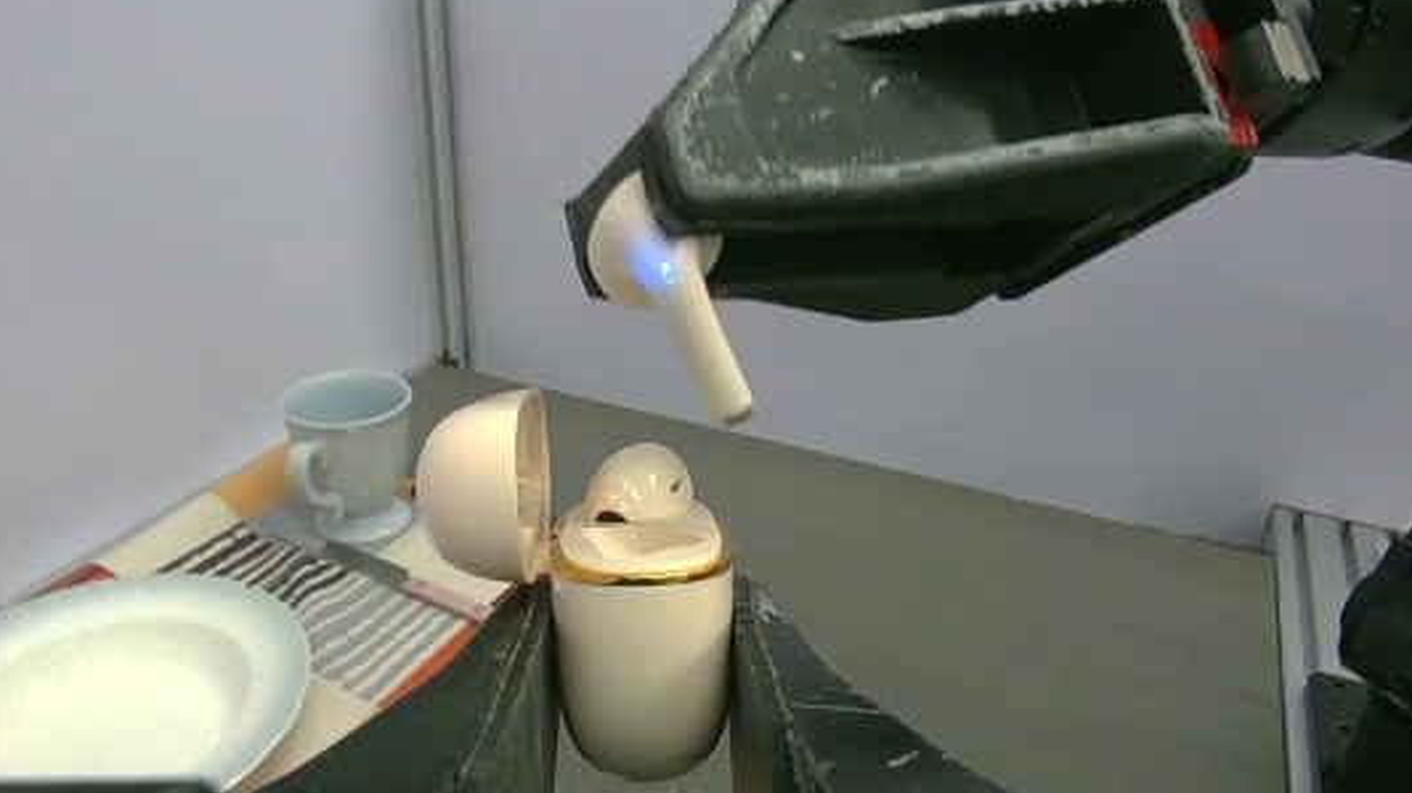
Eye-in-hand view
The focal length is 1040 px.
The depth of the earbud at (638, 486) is 12.5cm.
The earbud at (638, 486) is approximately 1.2cm in width.
